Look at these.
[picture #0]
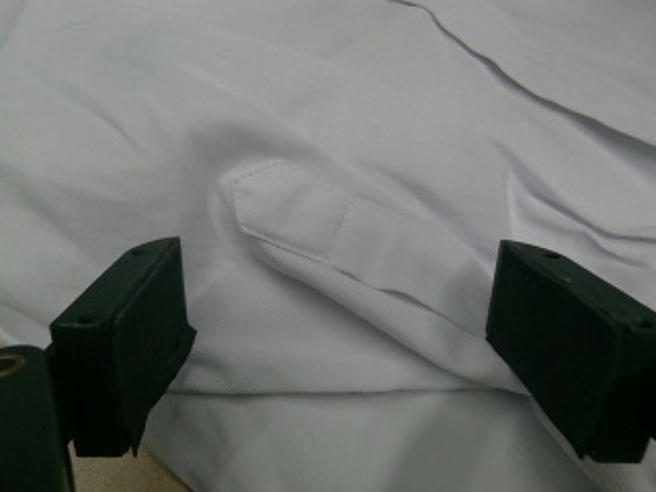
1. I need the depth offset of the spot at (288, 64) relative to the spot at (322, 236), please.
0.053 meters
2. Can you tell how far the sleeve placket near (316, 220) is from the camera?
0.102 meters
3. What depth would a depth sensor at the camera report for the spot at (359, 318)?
0.095 meters
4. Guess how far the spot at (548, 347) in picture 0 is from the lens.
0.079 meters
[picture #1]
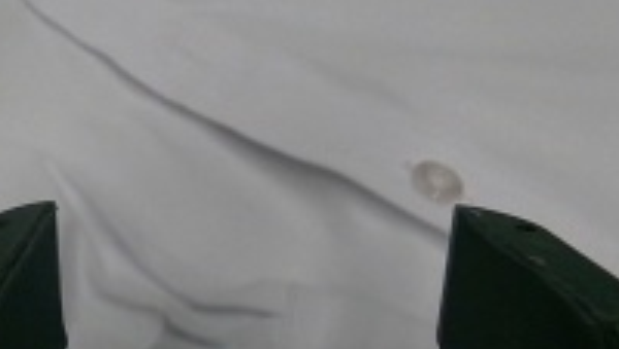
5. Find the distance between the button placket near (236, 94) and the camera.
0.166 meters
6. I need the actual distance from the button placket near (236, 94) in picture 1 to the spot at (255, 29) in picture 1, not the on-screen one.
0.022 meters
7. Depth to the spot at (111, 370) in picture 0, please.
0.062 meters
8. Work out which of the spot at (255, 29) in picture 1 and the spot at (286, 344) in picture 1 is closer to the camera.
the spot at (286, 344) in picture 1
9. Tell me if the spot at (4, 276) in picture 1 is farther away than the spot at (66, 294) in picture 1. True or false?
false
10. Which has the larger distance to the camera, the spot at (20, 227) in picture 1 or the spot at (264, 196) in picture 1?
the spot at (264, 196) in picture 1
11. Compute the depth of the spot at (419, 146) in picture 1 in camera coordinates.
0.164 meters
